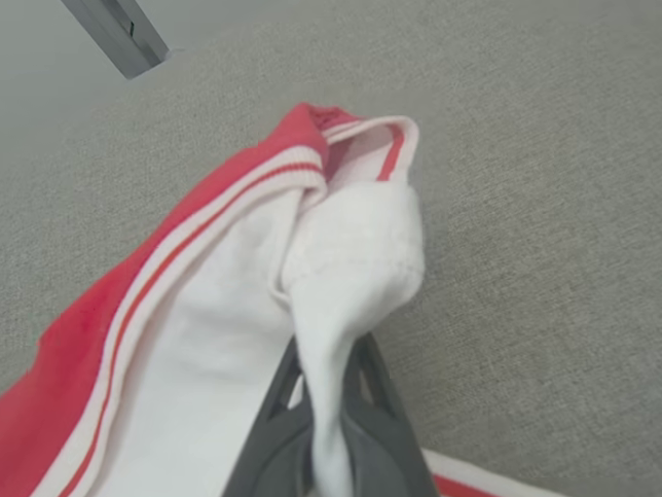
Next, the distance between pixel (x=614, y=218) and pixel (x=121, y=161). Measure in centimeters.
24.8 cm.
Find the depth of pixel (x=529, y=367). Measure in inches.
5.9 in.
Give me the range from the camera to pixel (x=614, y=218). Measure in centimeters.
16.8 cm.
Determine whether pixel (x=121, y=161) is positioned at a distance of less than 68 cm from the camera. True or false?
True.
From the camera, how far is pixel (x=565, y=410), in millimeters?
140 mm.
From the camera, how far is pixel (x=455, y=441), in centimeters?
14.5 cm.
